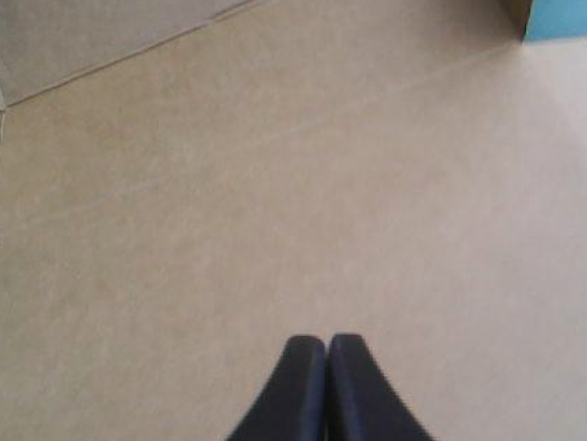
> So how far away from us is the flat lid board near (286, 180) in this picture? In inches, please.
The camera is 13.5 inches from the flat lid board near (286, 180).
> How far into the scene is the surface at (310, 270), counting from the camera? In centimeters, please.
Around 30.6 centimeters.
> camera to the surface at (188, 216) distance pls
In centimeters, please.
It's about 33.7 centimeters away.
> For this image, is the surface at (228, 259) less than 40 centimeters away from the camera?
yes
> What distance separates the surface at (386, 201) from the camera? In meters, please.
The surface at (386, 201) sits about 0.326 meters away.
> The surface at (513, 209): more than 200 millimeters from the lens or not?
yes
